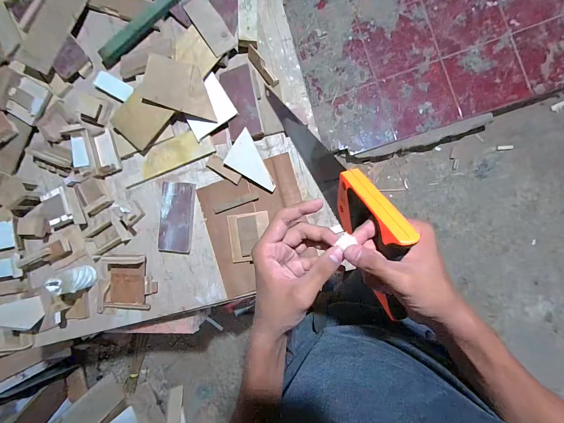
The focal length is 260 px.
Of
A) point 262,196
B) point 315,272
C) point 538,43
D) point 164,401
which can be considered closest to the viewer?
point 315,272

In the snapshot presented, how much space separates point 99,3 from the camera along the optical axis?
2.579 feet

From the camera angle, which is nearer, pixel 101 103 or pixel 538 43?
pixel 101 103

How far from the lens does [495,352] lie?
0.256 m

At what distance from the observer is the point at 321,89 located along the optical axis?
1.315m

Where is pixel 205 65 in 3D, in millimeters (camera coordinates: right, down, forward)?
(-208, -395, 715)

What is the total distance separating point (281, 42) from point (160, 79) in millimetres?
349

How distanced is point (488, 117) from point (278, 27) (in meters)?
1.111

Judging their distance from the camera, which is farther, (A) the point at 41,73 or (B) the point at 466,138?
(B) the point at 466,138

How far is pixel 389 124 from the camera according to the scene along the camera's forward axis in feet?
4.142

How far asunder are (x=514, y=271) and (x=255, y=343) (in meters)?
1.523

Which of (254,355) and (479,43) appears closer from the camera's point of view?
(254,355)

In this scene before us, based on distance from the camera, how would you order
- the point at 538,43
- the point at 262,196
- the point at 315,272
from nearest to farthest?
1. the point at 315,272
2. the point at 262,196
3. the point at 538,43

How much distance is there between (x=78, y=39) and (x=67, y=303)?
78.3 cm

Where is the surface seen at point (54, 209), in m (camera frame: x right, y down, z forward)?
(-0.674, -0.004, 0.782)

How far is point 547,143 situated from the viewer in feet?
4.278

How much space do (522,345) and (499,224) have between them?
0.590m

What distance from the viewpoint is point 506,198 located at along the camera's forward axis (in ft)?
4.264

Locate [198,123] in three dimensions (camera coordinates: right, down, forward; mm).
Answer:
(-234, -244, 737)

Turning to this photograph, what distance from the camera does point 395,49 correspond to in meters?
1.265

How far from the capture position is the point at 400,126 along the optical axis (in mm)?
1263

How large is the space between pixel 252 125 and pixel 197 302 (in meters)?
0.527

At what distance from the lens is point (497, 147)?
1294 mm
